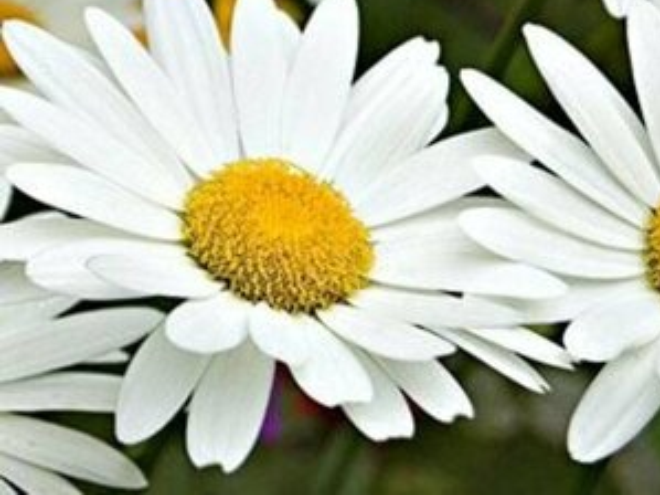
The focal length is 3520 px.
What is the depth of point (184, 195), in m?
0.443
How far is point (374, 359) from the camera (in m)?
0.429
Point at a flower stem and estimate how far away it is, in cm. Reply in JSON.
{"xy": [515, 25], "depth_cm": 48.5}
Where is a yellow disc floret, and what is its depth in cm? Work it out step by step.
Pixel: (277, 235)
Edge pixels: (188, 197), (367, 275)
Size in the image = √((367 - 188)² + (275 - 197)²) = 195 px
Real size ≈ 2.4 cm
Distance = focal length · real size / size in the image = 3520 · 2.4 / 195 = 43.3 cm
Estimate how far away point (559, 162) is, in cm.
44.4
